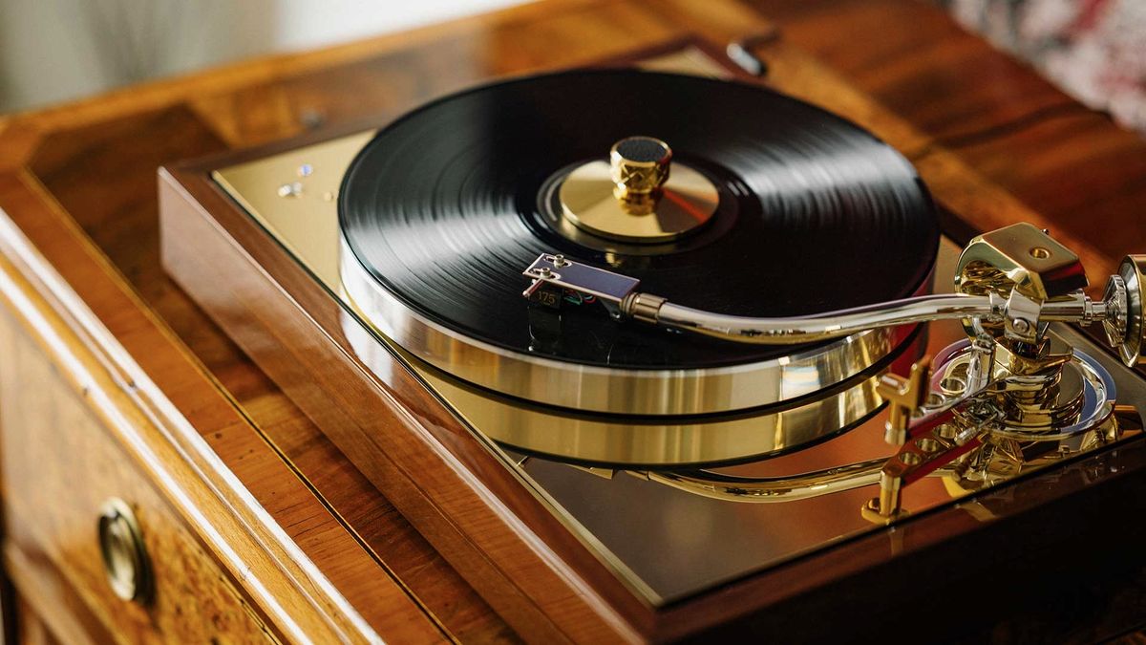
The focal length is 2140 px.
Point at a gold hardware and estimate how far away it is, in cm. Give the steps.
Location: (637, 194)
Edges: (558, 193), (718, 195)
Size in the image = √((718 - 558)² + (195 - 193)²) = 160 px
Physical size ≈ 7.9 cm
Depth = focal length · physical size / size in the image = 2140 · 7.9 / 160 = 105.7 cm
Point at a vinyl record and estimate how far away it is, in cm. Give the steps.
Location: (738, 263)
Edges: (344, 226), (935, 222)
Size in the image = √((935 - 344)² + (226 - 222)²) = 591 px
Physical size ≈ 29.3 cm
Depth = focal length · physical size / size in the image = 2140 · 29.3 / 591 = 106.1 cm
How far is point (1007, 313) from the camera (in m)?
0.94
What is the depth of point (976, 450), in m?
0.96
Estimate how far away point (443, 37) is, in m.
1.46
